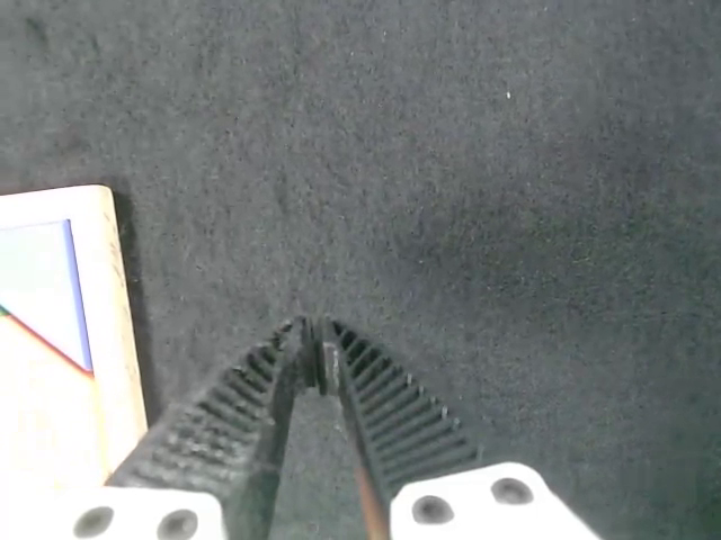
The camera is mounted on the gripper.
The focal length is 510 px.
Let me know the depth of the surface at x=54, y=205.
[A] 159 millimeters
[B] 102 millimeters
[A] 159 millimeters
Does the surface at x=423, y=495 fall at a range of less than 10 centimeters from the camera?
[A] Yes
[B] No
[A] Yes
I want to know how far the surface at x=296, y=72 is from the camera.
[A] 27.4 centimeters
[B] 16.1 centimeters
[B] 16.1 centimeters
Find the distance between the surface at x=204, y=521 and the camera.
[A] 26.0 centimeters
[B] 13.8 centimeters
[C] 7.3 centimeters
[C] 7.3 centimeters
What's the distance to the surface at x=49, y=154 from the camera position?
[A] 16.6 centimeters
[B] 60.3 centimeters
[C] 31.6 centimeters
[A] 16.6 centimeters
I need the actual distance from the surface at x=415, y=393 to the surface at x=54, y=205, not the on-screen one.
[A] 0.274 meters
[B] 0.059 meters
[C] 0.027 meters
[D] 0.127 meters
[D] 0.127 meters
